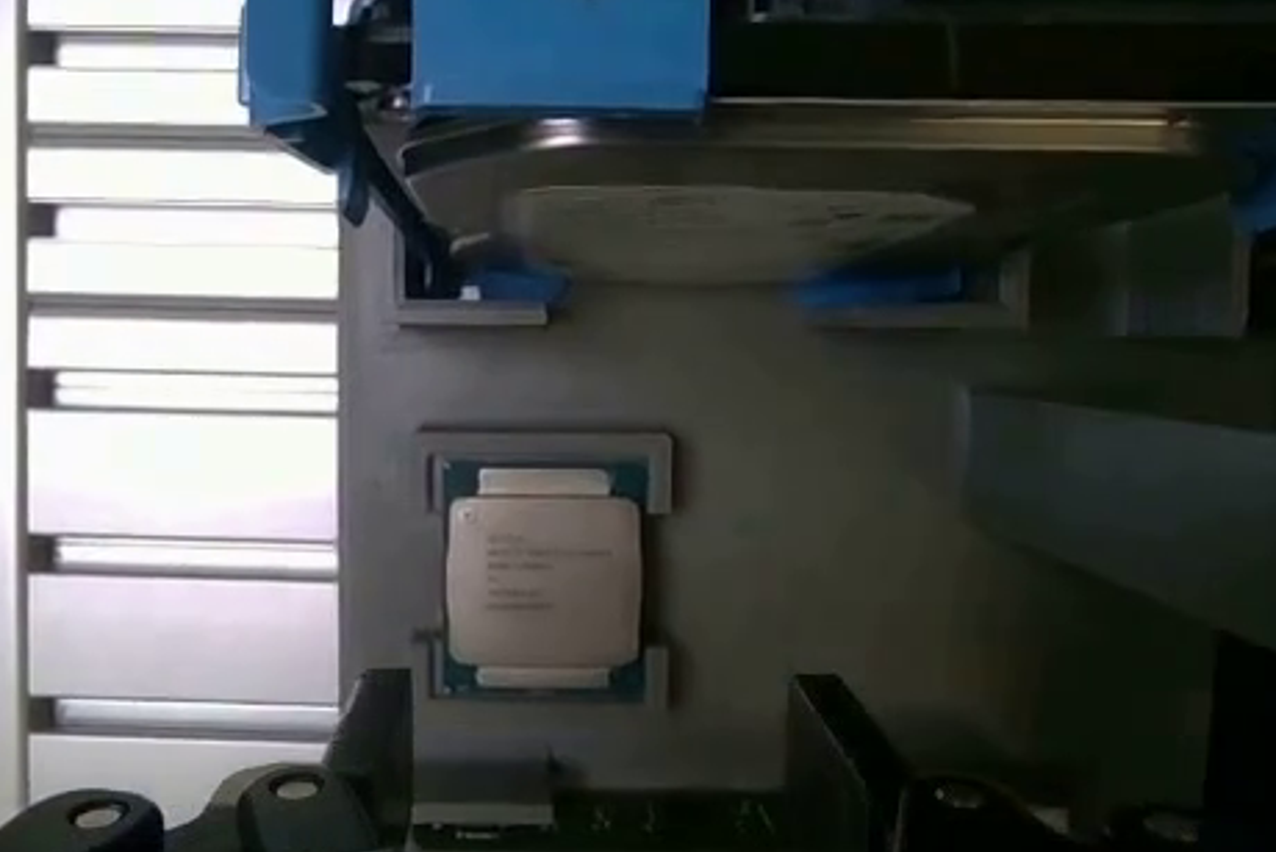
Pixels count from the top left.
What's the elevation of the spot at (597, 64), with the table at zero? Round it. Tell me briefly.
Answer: It's 16 cm up.
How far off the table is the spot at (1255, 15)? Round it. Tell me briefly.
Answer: It's 15 cm up.
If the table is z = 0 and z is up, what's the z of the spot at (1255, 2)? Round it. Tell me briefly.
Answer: It's 15 cm up.
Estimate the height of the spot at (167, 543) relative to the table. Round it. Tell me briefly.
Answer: Its height is 0 cm.
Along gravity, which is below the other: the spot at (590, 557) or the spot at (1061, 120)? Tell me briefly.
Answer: The spot at (590, 557) is lower.
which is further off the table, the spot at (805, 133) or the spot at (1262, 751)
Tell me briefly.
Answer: It's the spot at (805, 133).
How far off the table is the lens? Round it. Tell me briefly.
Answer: The camera is at 25 cm.
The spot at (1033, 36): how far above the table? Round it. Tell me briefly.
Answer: Its height is 15 cm.
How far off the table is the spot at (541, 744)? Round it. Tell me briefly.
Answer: It's 0 cm up.
